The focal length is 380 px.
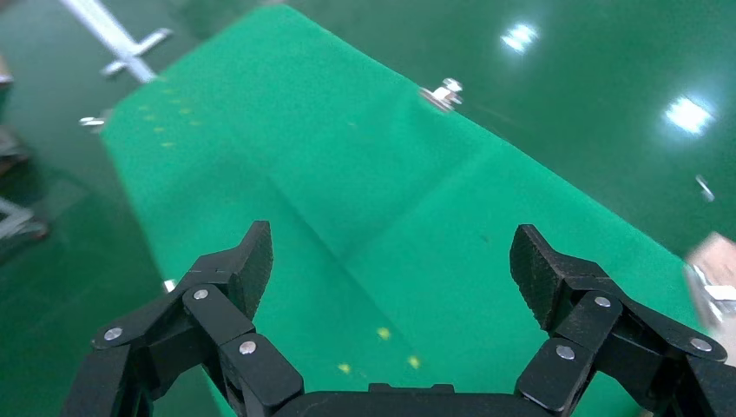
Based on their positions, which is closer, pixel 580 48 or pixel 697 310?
pixel 697 310

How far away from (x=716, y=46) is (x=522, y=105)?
29.2 cm

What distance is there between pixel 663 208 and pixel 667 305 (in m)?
0.141

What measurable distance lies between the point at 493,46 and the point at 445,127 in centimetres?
22.7

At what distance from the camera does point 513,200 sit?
55.7 cm

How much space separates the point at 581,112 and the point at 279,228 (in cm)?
52.3

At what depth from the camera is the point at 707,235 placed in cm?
47.6

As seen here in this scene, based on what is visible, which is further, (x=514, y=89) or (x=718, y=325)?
(x=514, y=89)

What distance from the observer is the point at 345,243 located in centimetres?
58.5

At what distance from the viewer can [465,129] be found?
63.7 cm

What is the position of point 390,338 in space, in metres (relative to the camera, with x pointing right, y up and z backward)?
(0.026, -0.169, -0.510)

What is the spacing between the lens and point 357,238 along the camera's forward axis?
0.584m

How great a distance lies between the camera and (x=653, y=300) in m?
0.448

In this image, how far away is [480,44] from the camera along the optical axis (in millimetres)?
742

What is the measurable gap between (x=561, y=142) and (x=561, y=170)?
0.053 metres

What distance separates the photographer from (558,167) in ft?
1.896

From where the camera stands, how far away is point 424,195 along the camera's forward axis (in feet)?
1.977

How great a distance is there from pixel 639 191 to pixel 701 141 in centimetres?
11.5

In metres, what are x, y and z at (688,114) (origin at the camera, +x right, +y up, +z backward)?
(0.467, 0.145, -0.550)

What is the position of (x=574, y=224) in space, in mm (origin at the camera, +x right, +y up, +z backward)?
(278, -16, -514)
